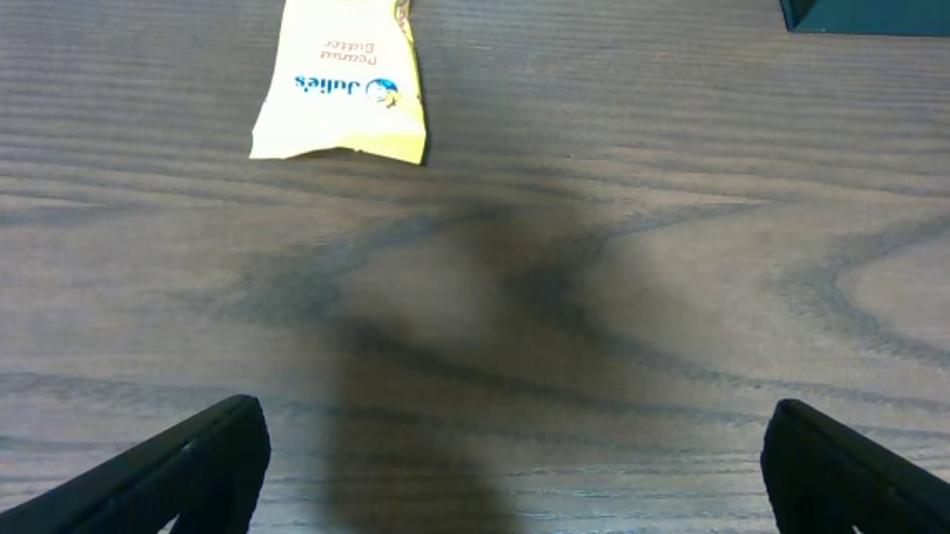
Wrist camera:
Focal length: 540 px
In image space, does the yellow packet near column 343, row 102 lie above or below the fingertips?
Above.
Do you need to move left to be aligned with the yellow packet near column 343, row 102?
Yes.
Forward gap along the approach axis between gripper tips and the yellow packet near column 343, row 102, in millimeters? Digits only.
136
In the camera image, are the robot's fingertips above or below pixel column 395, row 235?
Below.
